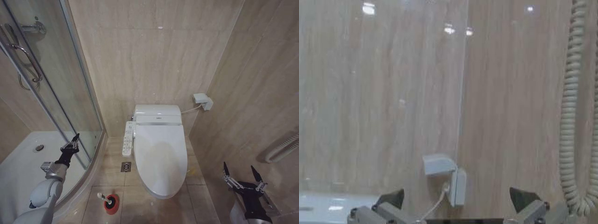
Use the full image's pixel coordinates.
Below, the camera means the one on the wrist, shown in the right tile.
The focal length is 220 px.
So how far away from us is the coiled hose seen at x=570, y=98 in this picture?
26.0 centimetres

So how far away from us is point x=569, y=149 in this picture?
25.7 centimetres

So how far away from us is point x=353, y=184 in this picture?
82.6 centimetres

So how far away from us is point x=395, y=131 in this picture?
87.0 centimetres

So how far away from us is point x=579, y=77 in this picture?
31.3 centimetres

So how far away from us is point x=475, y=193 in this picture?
70.6 centimetres

